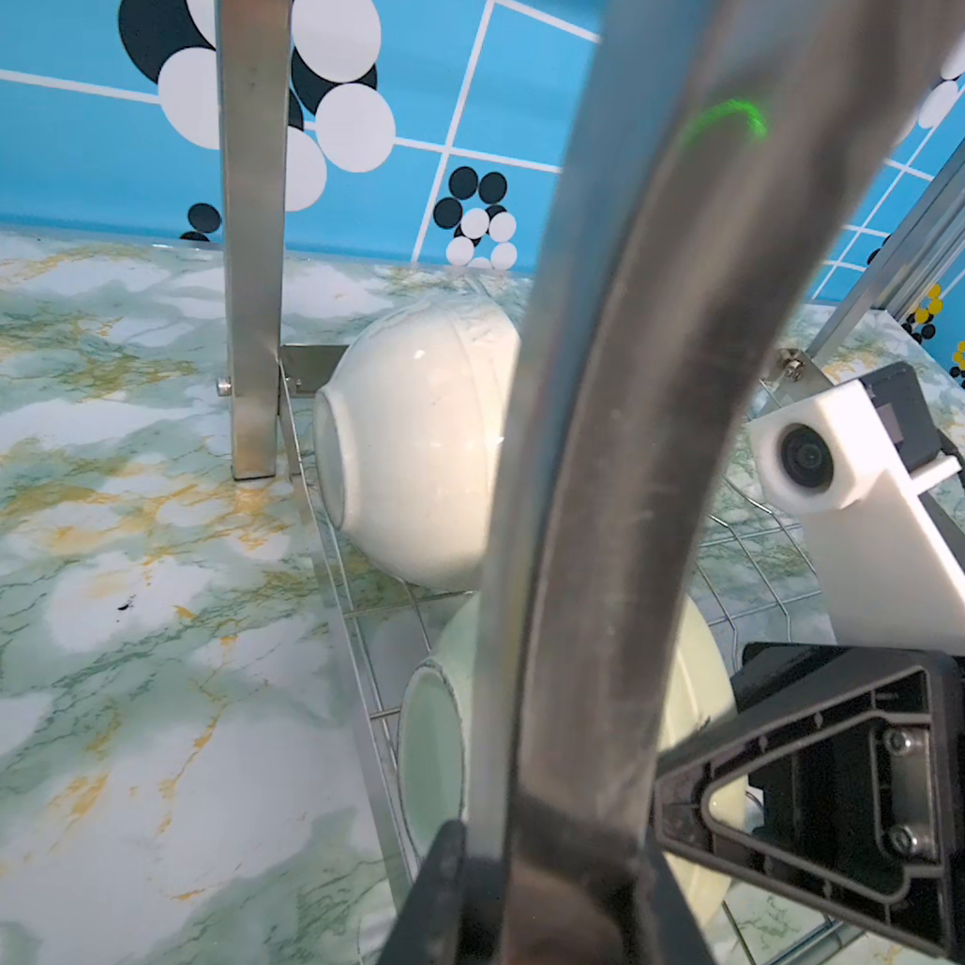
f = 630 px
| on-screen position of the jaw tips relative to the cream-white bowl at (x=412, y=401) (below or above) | below |
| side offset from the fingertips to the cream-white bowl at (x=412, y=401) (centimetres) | 4.1 left |
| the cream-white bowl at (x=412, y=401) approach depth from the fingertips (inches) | 5.8 |
